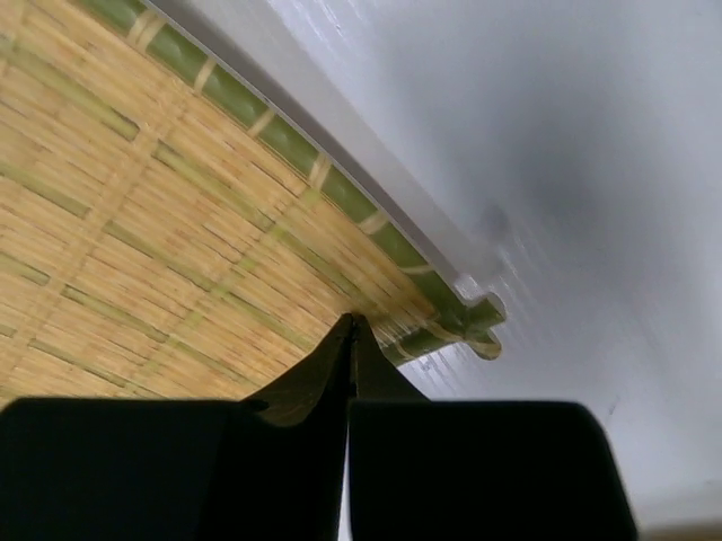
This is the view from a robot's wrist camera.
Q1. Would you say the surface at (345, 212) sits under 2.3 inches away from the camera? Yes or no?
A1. no

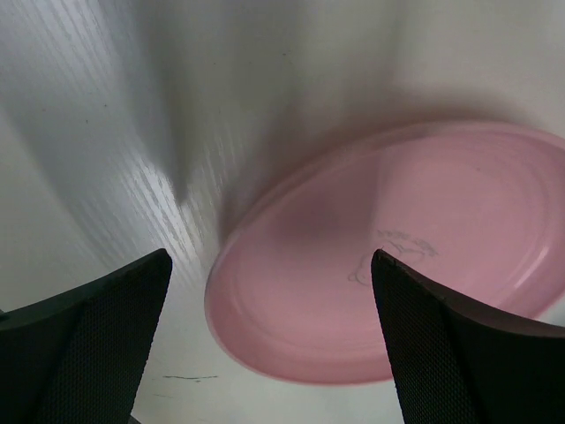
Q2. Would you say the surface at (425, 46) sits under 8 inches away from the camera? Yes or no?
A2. yes

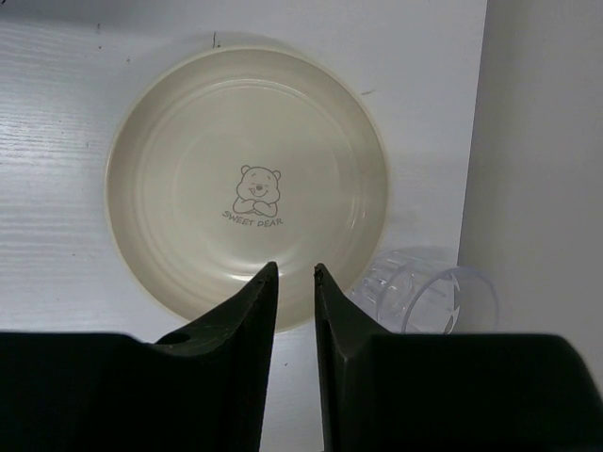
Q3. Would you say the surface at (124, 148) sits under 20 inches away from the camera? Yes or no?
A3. yes

